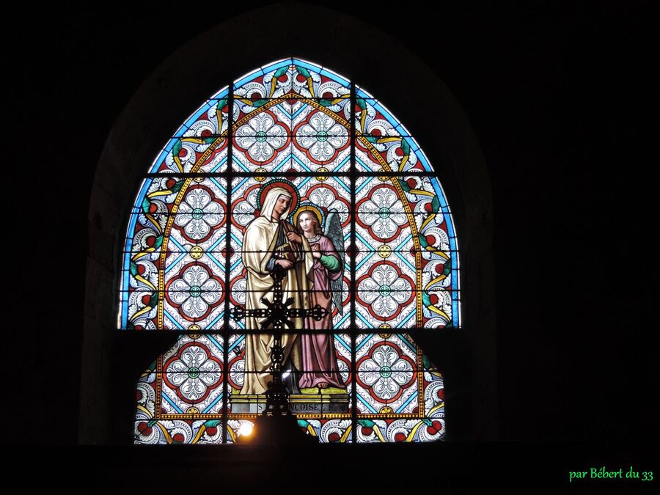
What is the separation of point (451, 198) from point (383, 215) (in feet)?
1.90

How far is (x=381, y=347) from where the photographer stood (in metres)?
8.35

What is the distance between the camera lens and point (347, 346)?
8.37 metres

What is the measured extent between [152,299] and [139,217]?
71 centimetres

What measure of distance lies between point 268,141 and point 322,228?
0.89 metres

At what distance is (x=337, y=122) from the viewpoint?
898 cm

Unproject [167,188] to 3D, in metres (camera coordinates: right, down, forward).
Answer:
(-1.34, -0.49, 8.82)

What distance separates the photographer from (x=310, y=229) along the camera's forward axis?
8.71m

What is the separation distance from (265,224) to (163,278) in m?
0.92

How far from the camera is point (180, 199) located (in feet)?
28.8

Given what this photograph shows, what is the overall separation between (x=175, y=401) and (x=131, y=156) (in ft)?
6.55

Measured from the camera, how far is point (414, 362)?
8312 mm

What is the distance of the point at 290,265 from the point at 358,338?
82 centimetres

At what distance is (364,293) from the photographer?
27.9ft

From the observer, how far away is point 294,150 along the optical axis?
8.91 metres

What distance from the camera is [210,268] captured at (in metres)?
8.57

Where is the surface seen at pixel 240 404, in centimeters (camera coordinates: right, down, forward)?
(-69, 120, 822)

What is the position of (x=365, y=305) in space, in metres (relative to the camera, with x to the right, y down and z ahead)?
(0.28, 0.46, 8.48)
